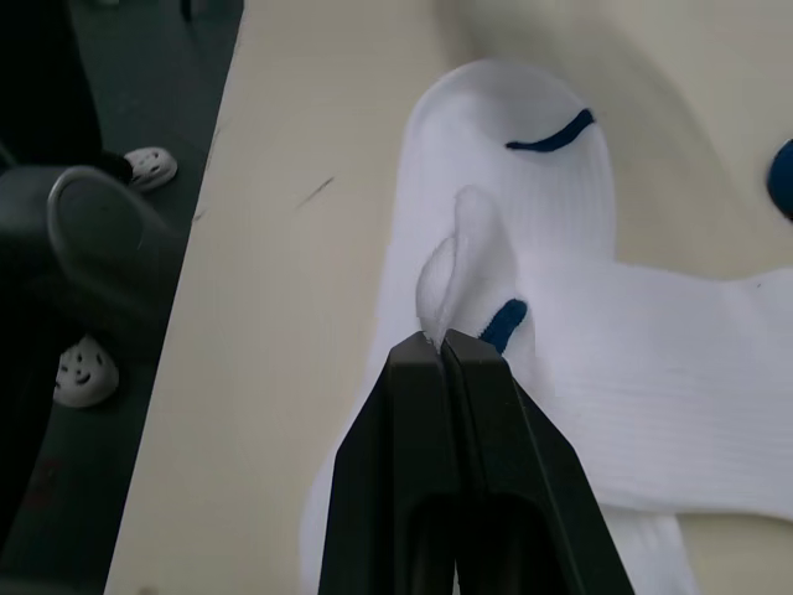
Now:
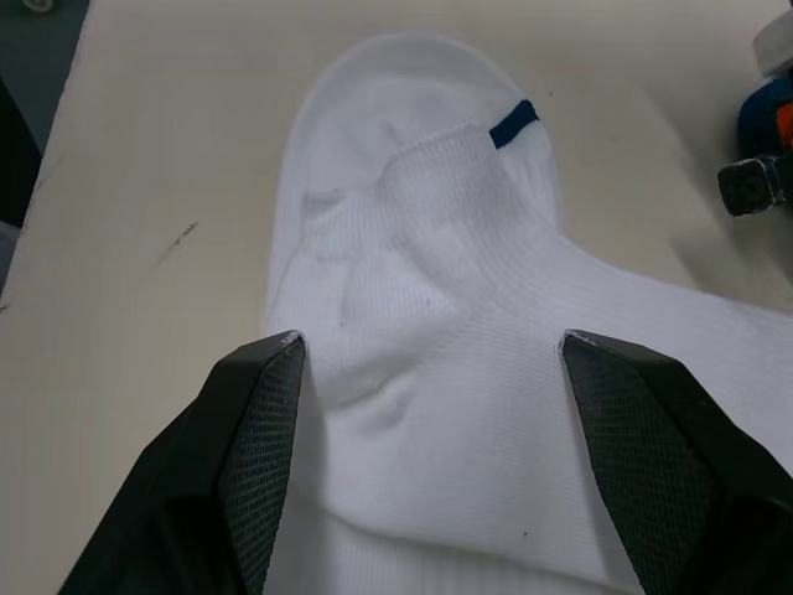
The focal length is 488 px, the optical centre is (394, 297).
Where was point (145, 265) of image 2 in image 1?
[298, 202]
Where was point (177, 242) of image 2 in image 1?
[322, 188]
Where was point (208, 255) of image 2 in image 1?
[347, 200]
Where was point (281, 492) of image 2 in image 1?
on the gripper
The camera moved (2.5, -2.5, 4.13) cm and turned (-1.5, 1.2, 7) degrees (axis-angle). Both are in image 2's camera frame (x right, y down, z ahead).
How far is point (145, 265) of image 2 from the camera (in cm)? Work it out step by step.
Same point in image 1: (298, 202)
Lens distortion: small
With the camera's turn undone = (298, 202) rotated by (1.5, -1.2, -7) degrees = (275, 201)
Disparity in x = 275 - 145 = 130 px
Pixels from centre = 275 - 394 = -119 px
Depth = (focal length * move right - pixels from centre * move ahead) / disparity = (488 * 2.5 - (-119) * 4.13) / 130 = (1220 - (-491.47)) / 130 = 1711.47 / 130 = 13.2 cm
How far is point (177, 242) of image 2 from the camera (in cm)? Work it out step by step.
Same point in image 1: (322, 188)
Lens distortion: small
With the camera's turn undone = (322, 188) rotated by (1.5, -1.2, -7) degrees = (297, 184)
Disparity in x = 297 - 177 = 120 px
Pixels from centre = 297 - 394 = -97 px
Depth = (focal length * move right - pixels from centre * move ahead) / disparity = (488 * 2.5 - (-97) * 4.13) / 120 = (1220 - (-400.61)) / 120 = 1620.61 / 120 = 13.5 cm
